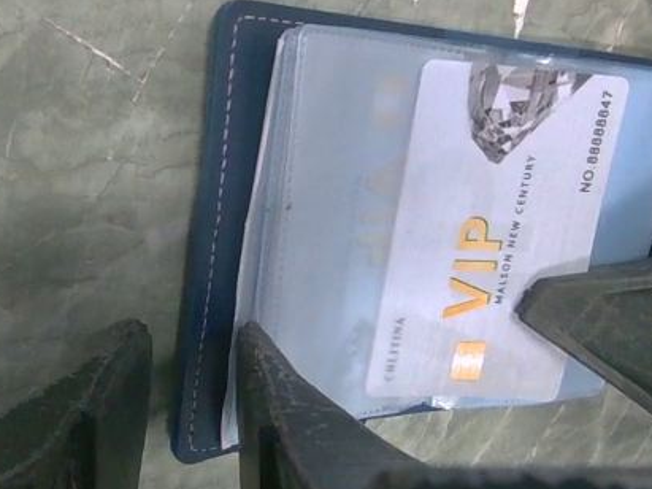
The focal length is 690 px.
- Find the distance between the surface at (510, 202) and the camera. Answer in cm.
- Approximately 17.9 centimetres
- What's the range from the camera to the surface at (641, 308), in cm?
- Approximately 18.2 centimetres
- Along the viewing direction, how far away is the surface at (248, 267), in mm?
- Approximately 147 millimetres
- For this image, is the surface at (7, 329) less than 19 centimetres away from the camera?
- Yes
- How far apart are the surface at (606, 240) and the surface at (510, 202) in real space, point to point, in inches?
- Approximately 1.6 inches
